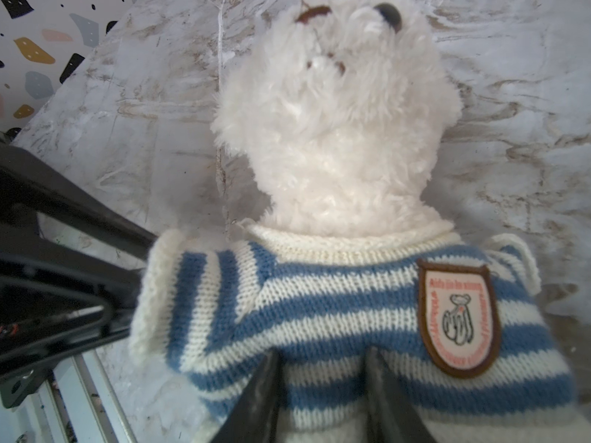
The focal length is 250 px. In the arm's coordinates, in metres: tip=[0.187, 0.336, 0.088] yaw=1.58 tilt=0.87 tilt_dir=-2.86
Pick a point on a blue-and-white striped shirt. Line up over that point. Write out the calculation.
Blue-and-white striped shirt: at (319, 306)
Going straight down, the gripper lands at: (320, 361)
Error right in the image ≈ 0.003 m
Error up in the image ≈ 0.018 m
Image right, in the arm's axes = (cos(yaw), sin(yaw)) = (cos(1.58), sin(1.58)) = (-0.009, 1.000)
Image up, in the arm's axes = (-sin(yaw), cos(yaw)) = (-1.000, -0.009)
Move = error right * image right + error up * image up = 0.003 * (-0.009, 1.000) + 0.018 * (-1.000, -0.009) = (-0.018, 0.003) m
Goal = tip + move = (0.187, 0.336) + (-0.018, 0.003) = (0.169, 0.339) m
Distance to move = sqrt((-0.018)^2 + 0.003^2) = 0.018 m
Lined up before moving (within 0.02 m)? 0.018 < 0.02, so yes
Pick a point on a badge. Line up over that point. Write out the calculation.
Badge: at (457, 319)
Going straight down, the gripper lands at: (320, 361)
Error right in the image ≈ 0.049 m
Error up in the image ≈ 0.014 m
Image right, in the arm's axes = (cos(yaw), sin(yaw)) = (cos(1.58), sin(1.58)) = (-0.009, 1.000)
Image up, in the arm's axes = (-sin(yaw), cos(yaw)) = (-1.000, -0.009)
Move = error right * image right + error up * image up = 0.049 * (-0.009, 1.000) + 0.014 * (-1.000, -0.009) = (-0.014, 0.049) m
Goal = tip + move = (0.187, 0.336) + (-0.014, 0.049) = (0.173, 0.385) m
Distance to move = sqrt((-0.014)^2 + 0.049^2) = 0.051 m
Lined up before moving (within 0.02 m)? 0.051 >= 0.02, so no
